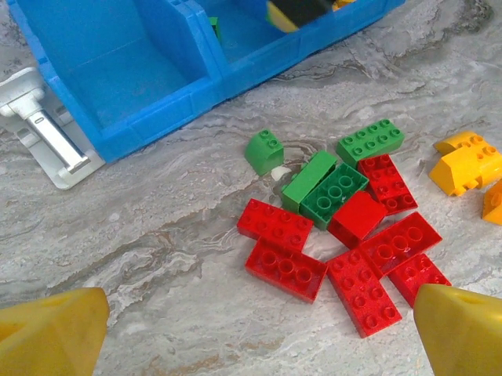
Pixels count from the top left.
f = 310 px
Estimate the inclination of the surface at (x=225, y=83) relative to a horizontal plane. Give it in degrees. 87
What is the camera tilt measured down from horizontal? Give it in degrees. 59
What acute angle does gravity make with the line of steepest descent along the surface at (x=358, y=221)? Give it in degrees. 88
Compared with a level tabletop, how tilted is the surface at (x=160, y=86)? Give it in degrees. 1
